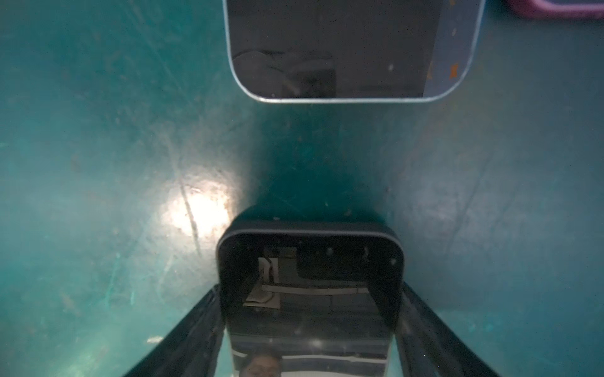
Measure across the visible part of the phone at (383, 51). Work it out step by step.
Physical size ≈ 7.2 cm
Edge pixels: (228, 51), (473, 51)
Size in pixels = 473 − 228 = 245 px
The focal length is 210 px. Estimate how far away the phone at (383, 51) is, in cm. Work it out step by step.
Distance from the camera = focal length × physical size / size in pixels = 210 × 7.2 / 245 = 6.2 cm
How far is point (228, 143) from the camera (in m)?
0.076
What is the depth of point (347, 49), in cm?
6.3
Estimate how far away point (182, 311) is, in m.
0.099
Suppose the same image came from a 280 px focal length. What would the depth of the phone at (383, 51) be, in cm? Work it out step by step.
Distance from the camera = focal length × physical size / size in pixels = 280 × 7.2 / 245 = 8.2 cm
